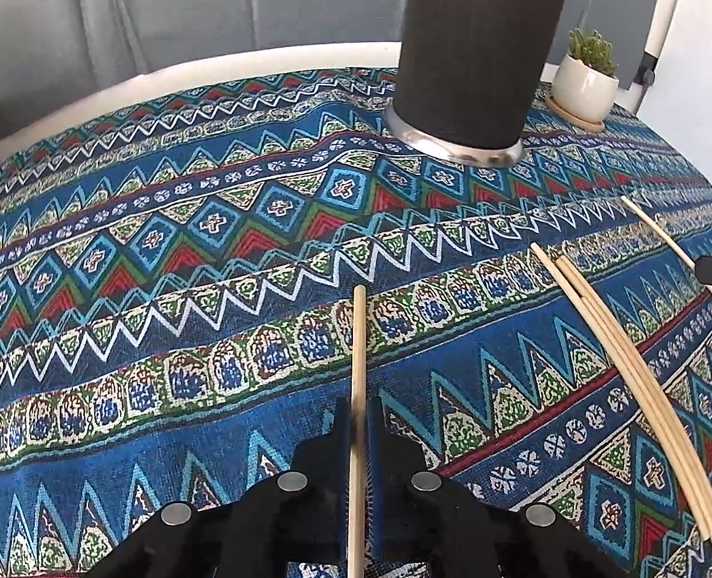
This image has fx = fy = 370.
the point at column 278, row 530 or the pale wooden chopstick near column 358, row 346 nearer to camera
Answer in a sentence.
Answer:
Between the pale wooden chopstick near column 358, row 346 and the point at column 278, row 530, the nearer to the camera turns out to be the point at column 278, row 530.
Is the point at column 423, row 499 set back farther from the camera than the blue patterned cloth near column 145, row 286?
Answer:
nope
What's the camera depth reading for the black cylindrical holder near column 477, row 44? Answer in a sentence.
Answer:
The black cylindrical holder near column 477, row 44 sits 7.3 in from the camera.
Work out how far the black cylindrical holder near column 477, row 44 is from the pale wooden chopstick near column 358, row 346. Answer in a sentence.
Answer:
From the black cylindrical holder near column 477, row 44 to the pale wooden chopstick near column 358, row 346 it is 7.6 in.
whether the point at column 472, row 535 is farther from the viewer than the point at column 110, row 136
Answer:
nope
